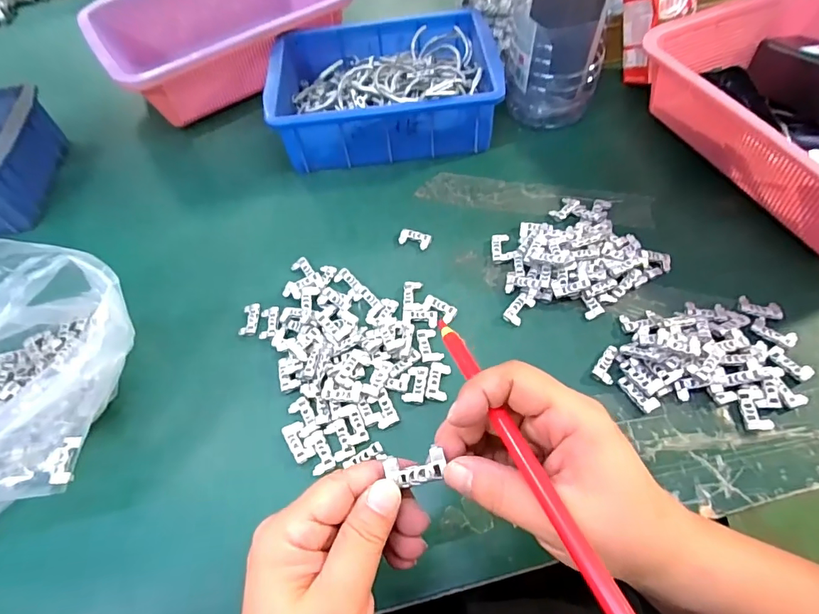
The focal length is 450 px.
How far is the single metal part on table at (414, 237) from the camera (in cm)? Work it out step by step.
Opposite edges: (399, 235), (430, 243)
Actual size: about 3.1 cm
Size in the image = sqrt((430 - 399)^2 + (243 - 235)^2) = 32 px
Depth = focal length * actual size / size in the image = 450 * 3.1 / 32 = 43.6 cm
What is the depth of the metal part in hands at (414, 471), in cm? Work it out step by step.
Opposite edges: (384, 475), (446, 459)
Actual size: about 3.1 cm
Size in the image = sqrt((446 - 384)^2 + (475 - 459)^2) = 64 px
Depth = focal length * actual size / size in the image = 450 * 3.1 / 64 = 21.8 cm
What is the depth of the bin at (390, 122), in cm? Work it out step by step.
Opposite edges: (262, 107), (505, 77)
Actual size: about 28.0 cm
Size in the image = sqrt((505 - 262)^2 + (107 - 77)^2) = 245 px
Depth = focal length * actual size / size in the image = 450 * 28.0 / 245 = 51.4 cm
